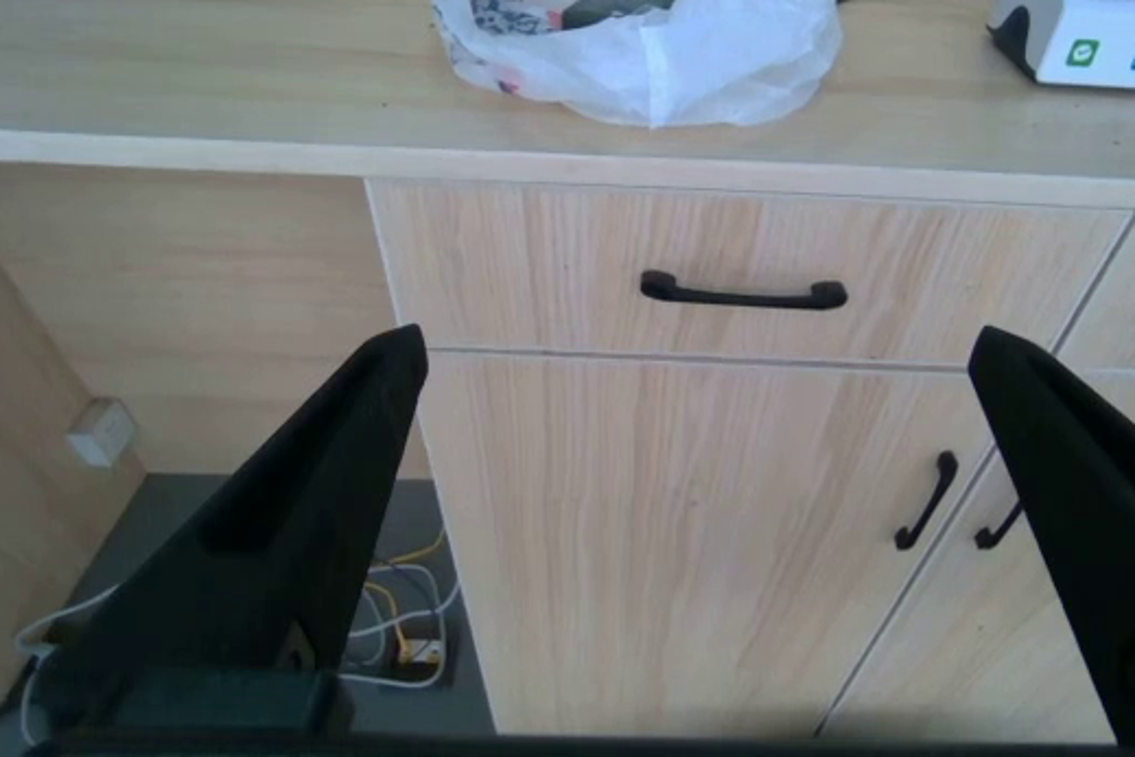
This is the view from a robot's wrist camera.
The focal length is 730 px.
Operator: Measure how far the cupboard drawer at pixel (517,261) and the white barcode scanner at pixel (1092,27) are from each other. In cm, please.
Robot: 41.3cm
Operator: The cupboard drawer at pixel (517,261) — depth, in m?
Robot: 0.451m
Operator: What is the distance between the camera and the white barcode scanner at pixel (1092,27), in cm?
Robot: 48.6cm
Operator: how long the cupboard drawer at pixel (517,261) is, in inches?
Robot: 17.5in
